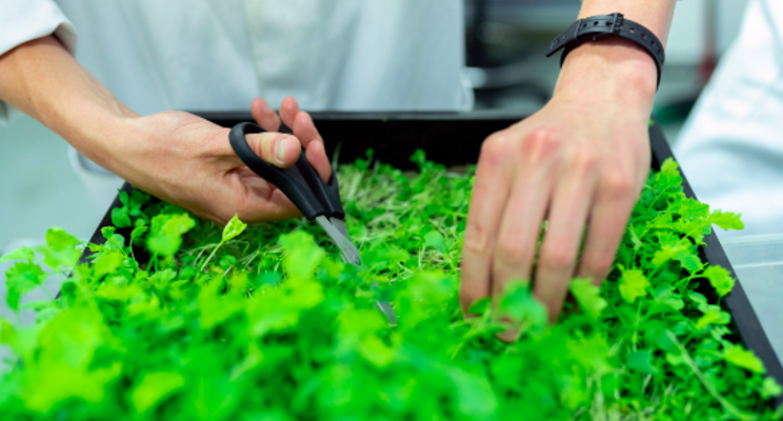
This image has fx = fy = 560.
<question>Depth estimate for the scissors, please.
[1] 14 inches
[2] 21 inches
[3] 32 inches</question>
<answer>[1] 14 inches</answer>
<question>From this vantage point, how far off is the black wristwatch?
[1] 13 inches
[2] 27 inches</question>
<answer>[1] 13 inches</answer>
